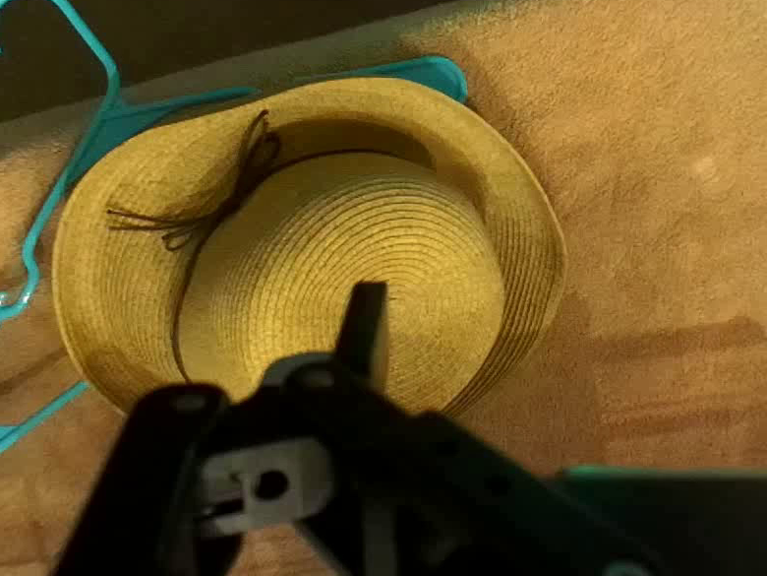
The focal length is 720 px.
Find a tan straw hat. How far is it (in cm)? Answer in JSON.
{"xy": [312, 191], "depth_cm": 39.0}
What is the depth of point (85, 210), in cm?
41.7
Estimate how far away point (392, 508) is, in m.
0.095
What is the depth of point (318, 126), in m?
0.450
